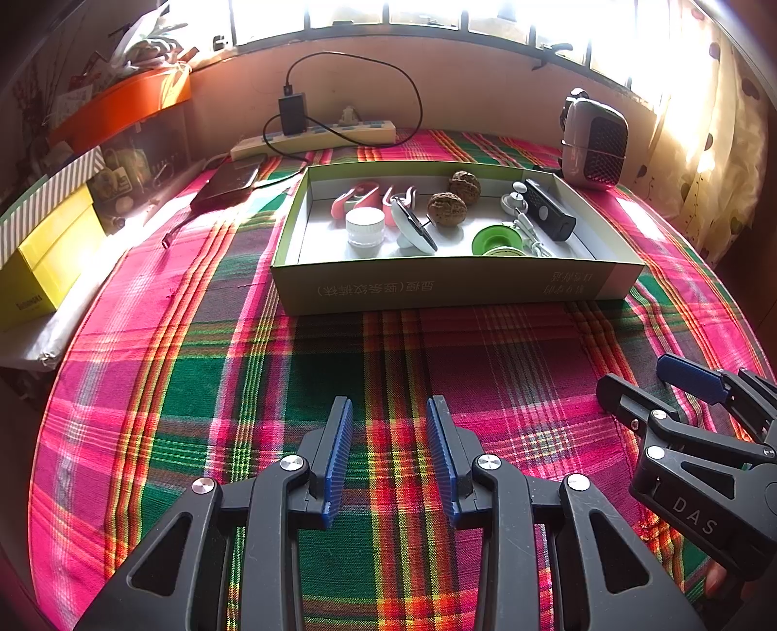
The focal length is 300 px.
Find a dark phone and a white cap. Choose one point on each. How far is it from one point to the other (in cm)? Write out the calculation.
Dark phone: at (230, 185), depth ≈ 27.1 cm
White cap: at (365, 222), depth ≈ 18.8 cm
Difference across the image ≈ 18.3 cm
Depth difference = 27.1 - 18.8 = 8.3 cm
Straight-line distance = √(difference across the image² + depth difference²) = √(18.3² + 8.3²) = 20.1 cm
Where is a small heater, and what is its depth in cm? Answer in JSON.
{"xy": [595, 141], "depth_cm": 25.7}
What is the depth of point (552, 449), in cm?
11.3
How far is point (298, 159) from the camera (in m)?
0.352
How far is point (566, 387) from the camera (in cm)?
13.3
